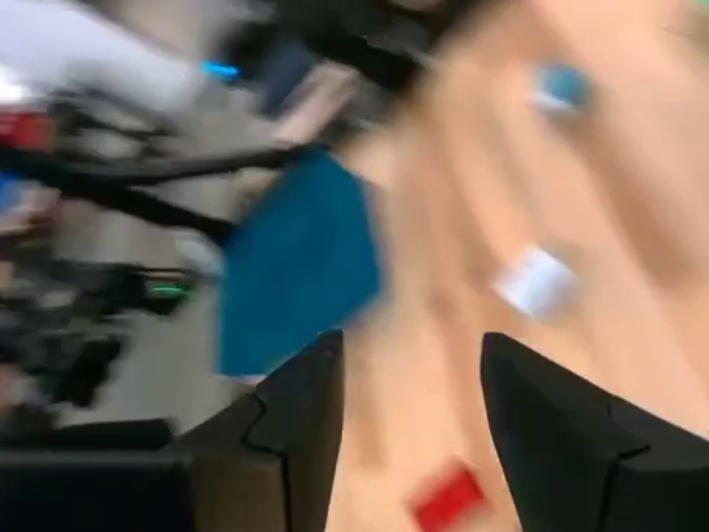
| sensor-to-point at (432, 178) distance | 51.9 cm |
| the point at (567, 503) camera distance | 6.8 cm |
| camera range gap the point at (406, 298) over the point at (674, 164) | 16.2 cm |
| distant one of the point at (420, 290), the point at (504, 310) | The point at (420, 290) |
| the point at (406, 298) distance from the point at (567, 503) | 43.1 cm |
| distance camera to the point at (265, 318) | 68.7 cm |
